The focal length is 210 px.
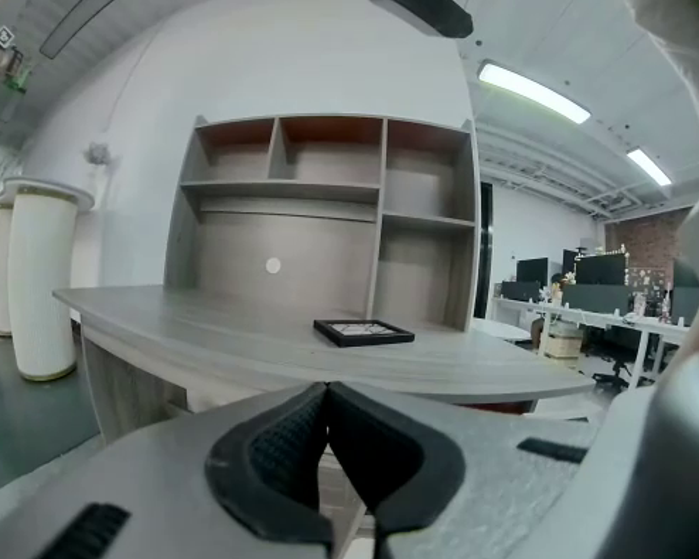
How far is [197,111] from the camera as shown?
0.63 meters

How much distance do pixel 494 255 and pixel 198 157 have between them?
403.4cm

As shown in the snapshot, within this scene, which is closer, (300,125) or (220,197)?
(300,125)

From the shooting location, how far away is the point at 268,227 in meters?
0.64

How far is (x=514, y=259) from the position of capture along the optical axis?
329.3 cm

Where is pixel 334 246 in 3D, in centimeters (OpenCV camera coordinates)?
(-4.4, -9.9, 63.9)

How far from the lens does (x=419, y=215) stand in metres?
0.51

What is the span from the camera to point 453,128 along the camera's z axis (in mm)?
510

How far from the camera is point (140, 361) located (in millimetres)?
235

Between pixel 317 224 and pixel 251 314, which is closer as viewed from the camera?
pixel 251 314

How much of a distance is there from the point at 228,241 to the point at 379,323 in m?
0.55

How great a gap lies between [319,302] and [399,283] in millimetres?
251

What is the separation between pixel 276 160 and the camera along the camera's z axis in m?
0.54

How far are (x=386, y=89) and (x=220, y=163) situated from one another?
2.209ft

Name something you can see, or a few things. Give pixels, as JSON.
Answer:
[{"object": "white column", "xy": [44, 279]}]

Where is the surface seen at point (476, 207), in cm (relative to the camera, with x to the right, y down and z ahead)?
(33.7, -18.8, 51.6)

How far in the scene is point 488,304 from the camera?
3.31 metres

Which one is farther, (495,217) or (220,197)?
(495,217)
